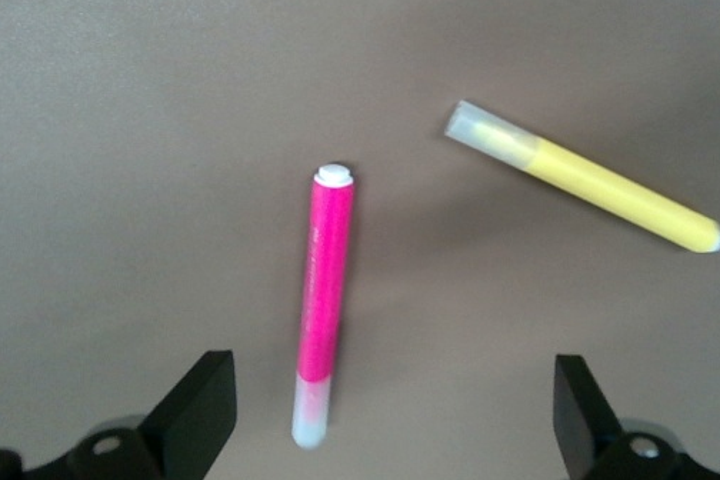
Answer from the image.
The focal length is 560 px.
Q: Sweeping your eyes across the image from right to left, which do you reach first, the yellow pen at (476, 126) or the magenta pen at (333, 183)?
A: the yellow pen
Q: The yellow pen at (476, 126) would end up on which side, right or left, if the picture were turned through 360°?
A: right
